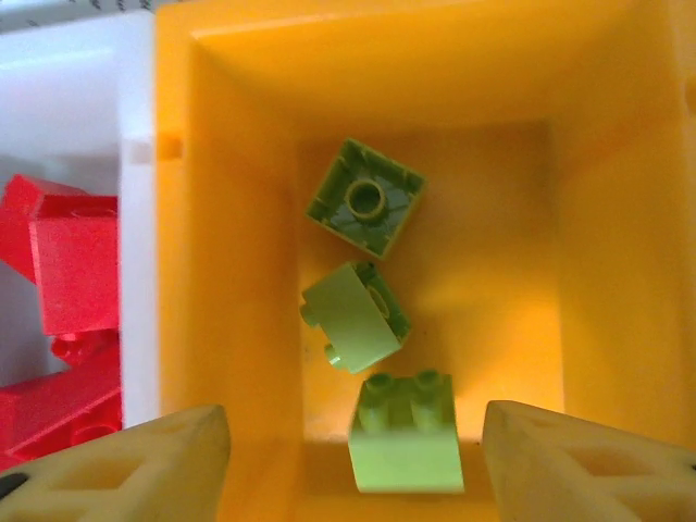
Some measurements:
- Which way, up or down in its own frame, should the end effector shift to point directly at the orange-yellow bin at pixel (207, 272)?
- It's up in the gripper's frame.
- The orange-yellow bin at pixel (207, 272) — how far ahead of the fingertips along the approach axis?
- The orange-yellow bin at pixel (207, 272): 22 mm.
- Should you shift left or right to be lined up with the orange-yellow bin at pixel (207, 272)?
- Easy: left.
